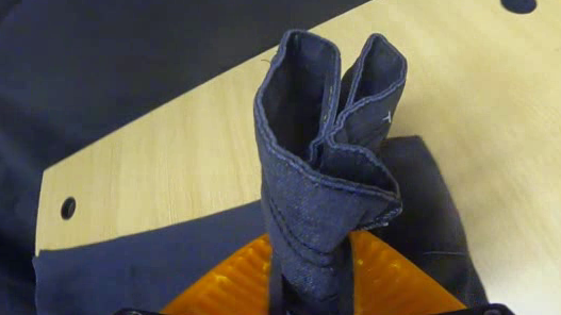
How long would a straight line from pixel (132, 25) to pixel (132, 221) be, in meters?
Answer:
Close to 0.330 m.
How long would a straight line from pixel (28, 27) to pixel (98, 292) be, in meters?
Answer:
Close to 0.457 m.
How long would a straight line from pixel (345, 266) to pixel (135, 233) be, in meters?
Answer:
Close to 0.424 m.
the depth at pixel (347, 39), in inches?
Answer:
It's 18.7 in away.
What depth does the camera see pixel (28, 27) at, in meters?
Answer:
Roughly 0.360 m.
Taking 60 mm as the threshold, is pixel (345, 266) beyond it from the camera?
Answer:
yes
